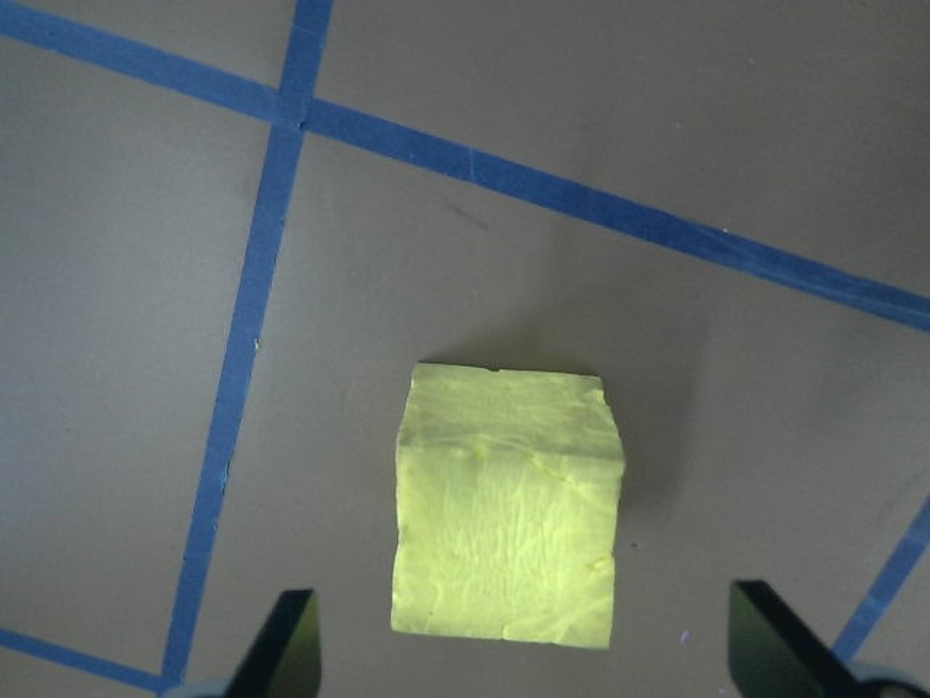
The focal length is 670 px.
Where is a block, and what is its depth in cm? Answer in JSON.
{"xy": [512, 454], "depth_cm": 16.9}
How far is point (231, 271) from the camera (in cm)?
21.8
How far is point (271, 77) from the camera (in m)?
0.198
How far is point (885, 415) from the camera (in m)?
0.222
